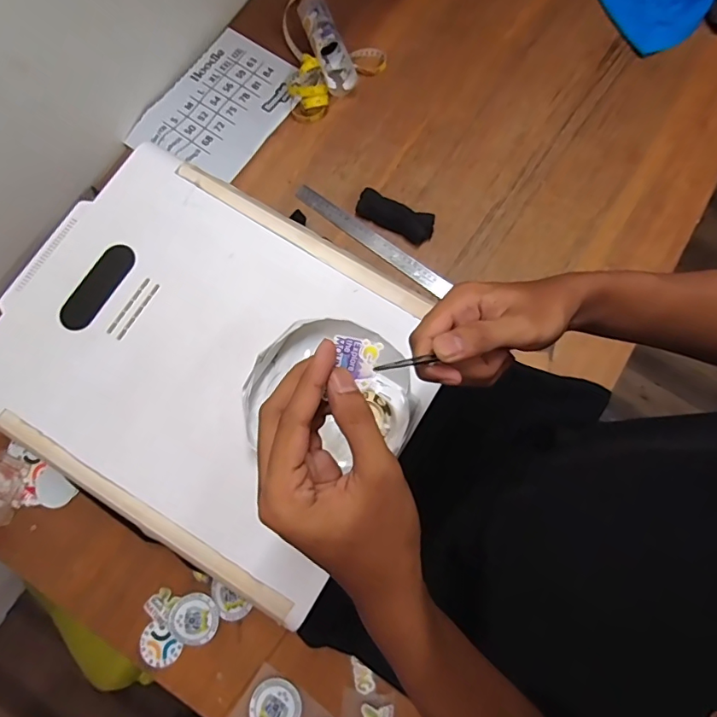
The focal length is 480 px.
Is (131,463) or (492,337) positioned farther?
(131,463)

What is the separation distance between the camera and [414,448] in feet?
2.394

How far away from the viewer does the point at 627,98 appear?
0.851 metres

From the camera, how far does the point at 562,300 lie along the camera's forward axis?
331 mm

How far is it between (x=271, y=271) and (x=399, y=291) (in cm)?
16.2

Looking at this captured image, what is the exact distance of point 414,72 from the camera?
857mm

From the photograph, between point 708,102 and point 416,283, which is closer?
point 416,283

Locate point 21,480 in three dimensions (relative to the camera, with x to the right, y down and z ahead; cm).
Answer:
(-50.3, 18.3, 71.4)

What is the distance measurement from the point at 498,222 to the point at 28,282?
0.684 metres

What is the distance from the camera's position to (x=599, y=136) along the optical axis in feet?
2.732

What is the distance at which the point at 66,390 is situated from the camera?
57.0 cm

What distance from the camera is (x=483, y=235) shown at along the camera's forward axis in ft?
2.571

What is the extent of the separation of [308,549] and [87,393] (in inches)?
17.27

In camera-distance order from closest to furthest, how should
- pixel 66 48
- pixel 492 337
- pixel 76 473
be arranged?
pixel 492 337 → pixel 76 473 → pixel 66 48

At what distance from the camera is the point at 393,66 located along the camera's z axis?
856 mm

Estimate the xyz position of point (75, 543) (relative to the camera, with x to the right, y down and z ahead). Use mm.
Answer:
(-410, 268, 694)

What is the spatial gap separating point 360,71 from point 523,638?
3.002ft

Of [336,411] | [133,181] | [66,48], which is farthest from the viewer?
[66,48]

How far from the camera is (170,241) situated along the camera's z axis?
23.90 inches

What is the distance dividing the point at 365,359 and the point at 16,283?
21.71 inches

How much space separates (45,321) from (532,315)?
0.565 metres

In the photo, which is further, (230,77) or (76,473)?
(230,77)

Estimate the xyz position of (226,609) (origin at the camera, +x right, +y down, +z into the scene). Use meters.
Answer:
(-0.182, 0.345, 0.659)
